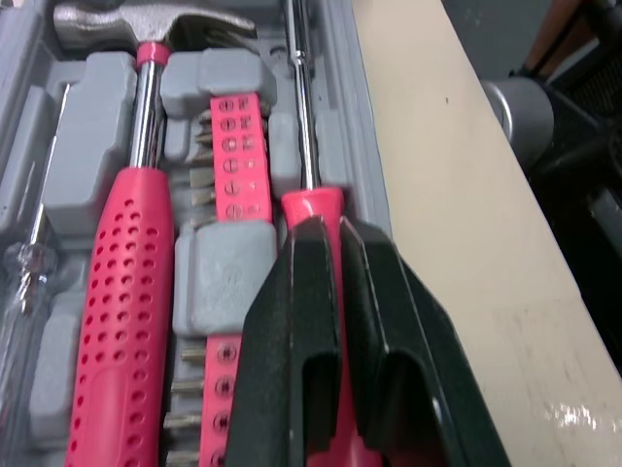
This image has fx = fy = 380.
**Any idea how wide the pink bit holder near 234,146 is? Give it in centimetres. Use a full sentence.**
The span of the pink bit holder near 234,146 from edge to edge is 1.6 centimetres.

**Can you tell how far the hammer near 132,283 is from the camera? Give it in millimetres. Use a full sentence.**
From the viewpoint of this photo, the hammer near 132,283 is 96 millimetres away.

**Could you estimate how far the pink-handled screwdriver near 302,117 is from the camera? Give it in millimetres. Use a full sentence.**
The pink-handled screwdriver near 302,117 is at a depth of 121 millimetres.

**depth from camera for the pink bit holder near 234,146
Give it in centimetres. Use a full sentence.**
In camera coordinates, the pink bit holder near 234,146 has a depth of 11.2 centimetres.

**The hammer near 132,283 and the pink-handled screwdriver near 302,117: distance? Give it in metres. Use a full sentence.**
The distance from the hammer near 132,283 to the pink-handled screwdriver near 302,117 is 0.070 metres.

